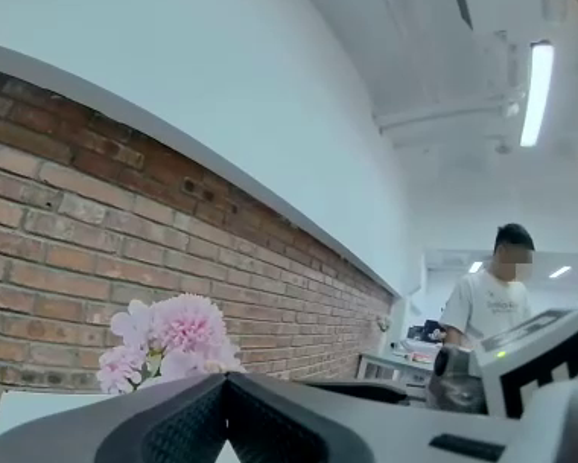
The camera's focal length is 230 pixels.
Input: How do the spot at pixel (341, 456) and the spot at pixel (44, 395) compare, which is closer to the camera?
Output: The spot at pixel (341, 456).
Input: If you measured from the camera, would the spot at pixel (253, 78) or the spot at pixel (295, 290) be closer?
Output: The spot at pixel (253, 78).
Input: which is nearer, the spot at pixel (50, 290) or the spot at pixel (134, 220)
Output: The spot at pixel (50, 290).
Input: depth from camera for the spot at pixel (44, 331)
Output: 28.1 centimetres.
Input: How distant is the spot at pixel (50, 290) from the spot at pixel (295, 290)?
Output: 95.8 centimetres.
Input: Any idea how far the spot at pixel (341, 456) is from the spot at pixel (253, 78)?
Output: 89.8 centimetres.
